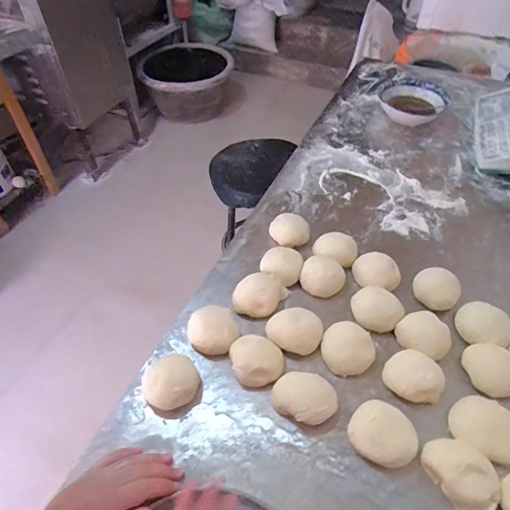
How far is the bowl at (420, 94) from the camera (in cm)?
98.4
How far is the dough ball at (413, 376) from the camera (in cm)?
50.4
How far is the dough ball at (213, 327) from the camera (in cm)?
55.6
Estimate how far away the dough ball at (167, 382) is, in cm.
50.0
